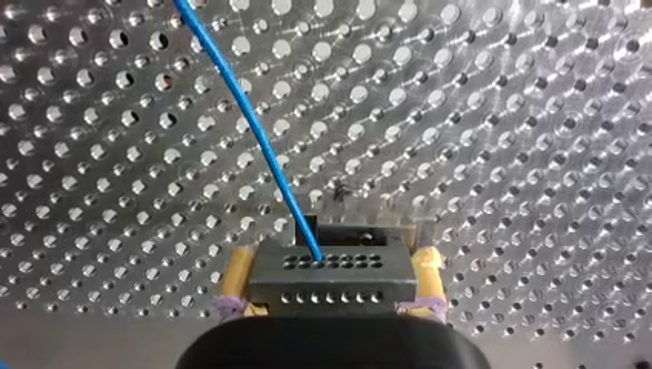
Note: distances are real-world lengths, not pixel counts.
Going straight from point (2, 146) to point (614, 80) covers 0.323 m.
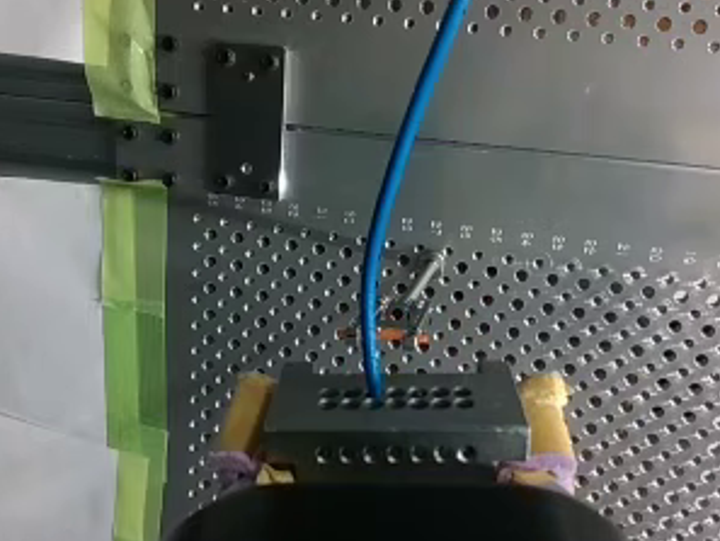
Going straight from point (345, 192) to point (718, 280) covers 0.245 m.
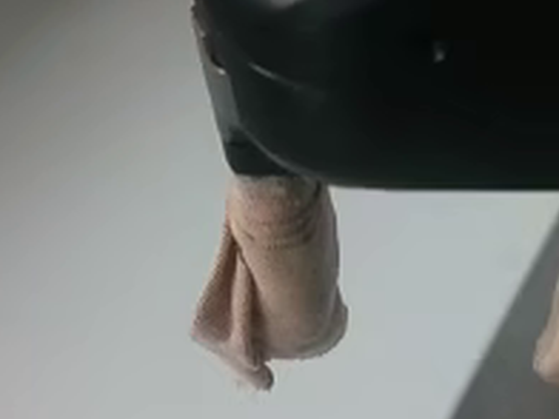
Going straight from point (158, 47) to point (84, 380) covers 0.157 m.
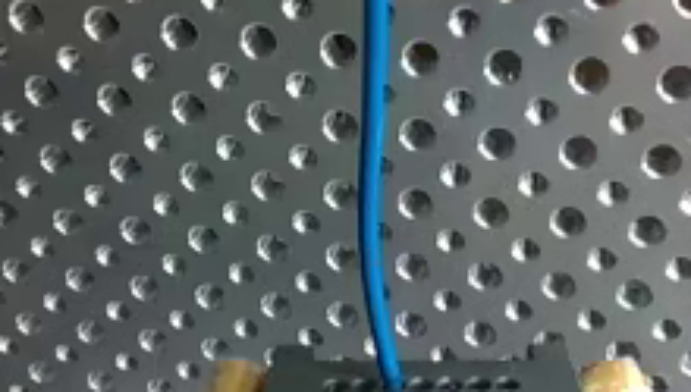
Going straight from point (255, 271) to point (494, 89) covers 0.089 m.
